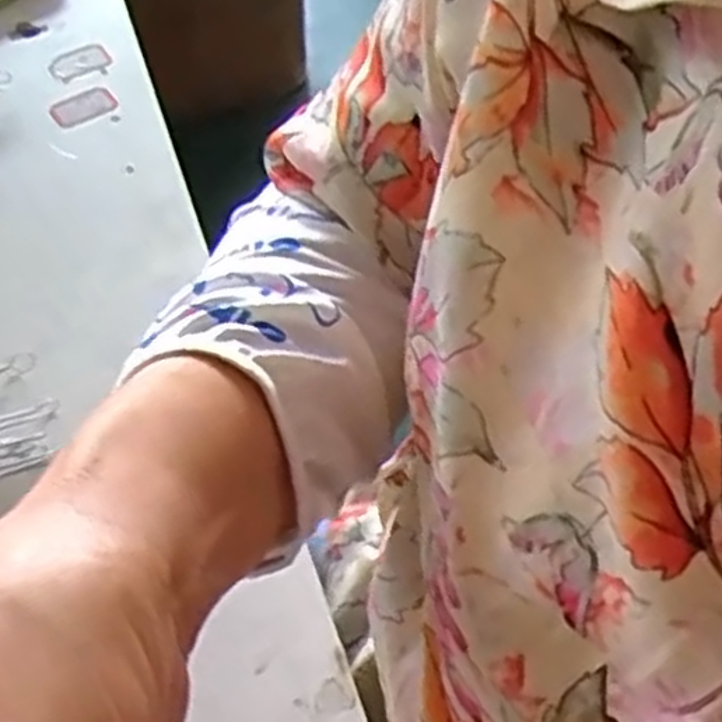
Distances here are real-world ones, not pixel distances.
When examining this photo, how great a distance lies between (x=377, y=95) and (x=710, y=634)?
18.3 cm

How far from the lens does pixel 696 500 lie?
0.198m

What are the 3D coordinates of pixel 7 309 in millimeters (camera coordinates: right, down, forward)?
(-167, -24, 457)

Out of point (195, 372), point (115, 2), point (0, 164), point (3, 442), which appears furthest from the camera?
point (115, 2)

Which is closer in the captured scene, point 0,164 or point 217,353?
point 217,353

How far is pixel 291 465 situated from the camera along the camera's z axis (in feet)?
0.827

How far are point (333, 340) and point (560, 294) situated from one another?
0.075 m

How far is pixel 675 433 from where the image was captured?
19.9 centimetres

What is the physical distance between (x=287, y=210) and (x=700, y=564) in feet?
0.584

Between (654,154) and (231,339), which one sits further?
(231,339)

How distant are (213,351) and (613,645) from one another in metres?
0.116

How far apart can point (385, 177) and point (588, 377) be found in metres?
0.118

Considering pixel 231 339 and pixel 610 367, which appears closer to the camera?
pixel 610 367

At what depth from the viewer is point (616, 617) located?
21.2 centimetres

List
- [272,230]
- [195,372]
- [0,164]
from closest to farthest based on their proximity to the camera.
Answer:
[195,372], [272,230], [0,164]

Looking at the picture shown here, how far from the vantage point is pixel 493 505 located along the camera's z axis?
0.773 feet

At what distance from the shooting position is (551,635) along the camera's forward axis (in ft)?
0.739

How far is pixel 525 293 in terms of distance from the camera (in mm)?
228

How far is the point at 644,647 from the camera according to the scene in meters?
0.205

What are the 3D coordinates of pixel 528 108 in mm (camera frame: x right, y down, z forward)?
(36, -55, 220)

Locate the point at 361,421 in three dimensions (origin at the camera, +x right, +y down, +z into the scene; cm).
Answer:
(0.0, 1.8, 28.1)

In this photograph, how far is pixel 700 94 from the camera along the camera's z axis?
0.628 ft

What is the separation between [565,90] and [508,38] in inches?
0.66
